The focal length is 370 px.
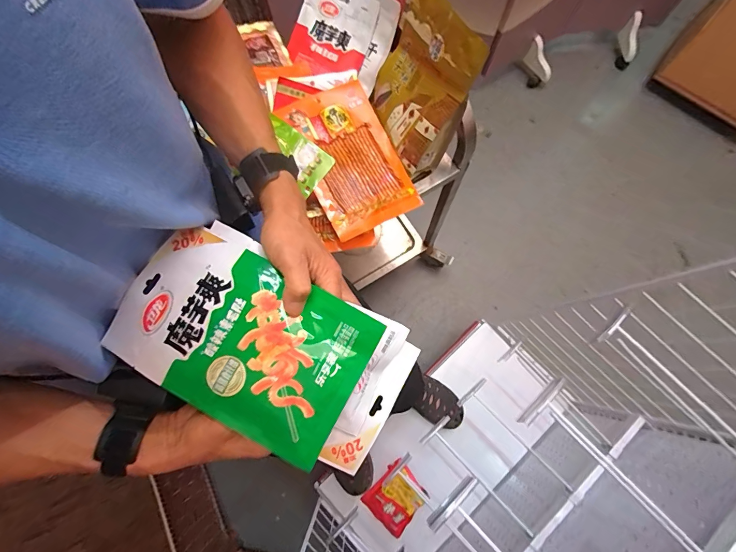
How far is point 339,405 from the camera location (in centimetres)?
34.0

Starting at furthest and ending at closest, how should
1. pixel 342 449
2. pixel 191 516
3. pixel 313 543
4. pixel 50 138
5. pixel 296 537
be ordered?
pixel 296 537
pixel 191 516
pixel 313 543
pixel 342 449
pixel 50 138

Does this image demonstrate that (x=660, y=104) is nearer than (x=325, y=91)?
No

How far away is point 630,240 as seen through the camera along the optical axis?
4.561ft

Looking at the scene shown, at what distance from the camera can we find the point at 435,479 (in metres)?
1.06

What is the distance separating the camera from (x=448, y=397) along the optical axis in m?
1.07

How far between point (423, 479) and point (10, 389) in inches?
39.03

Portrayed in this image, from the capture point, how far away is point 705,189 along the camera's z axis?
4.640 ft

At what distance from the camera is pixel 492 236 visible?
141.8 centimetres

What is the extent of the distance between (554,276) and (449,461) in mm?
748

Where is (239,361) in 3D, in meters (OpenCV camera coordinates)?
(-0.120, 0.081, 0.344)

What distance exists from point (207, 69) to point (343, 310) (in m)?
0.28

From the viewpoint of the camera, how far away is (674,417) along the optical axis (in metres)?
0.72

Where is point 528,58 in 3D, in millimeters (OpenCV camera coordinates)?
(656, -891, 1496)

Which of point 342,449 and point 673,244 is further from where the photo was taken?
point 673,244

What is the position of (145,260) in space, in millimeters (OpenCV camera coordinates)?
(-227, -16, 373)

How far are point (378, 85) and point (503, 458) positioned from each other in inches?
41.50

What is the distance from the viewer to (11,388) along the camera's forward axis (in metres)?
0.35

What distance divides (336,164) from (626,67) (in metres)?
1.59

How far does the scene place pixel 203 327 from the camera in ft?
1.15

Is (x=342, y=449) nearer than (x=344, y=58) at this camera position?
Yes

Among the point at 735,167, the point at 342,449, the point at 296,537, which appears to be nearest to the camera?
the point at 342,449

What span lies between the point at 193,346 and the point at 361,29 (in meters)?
0.62
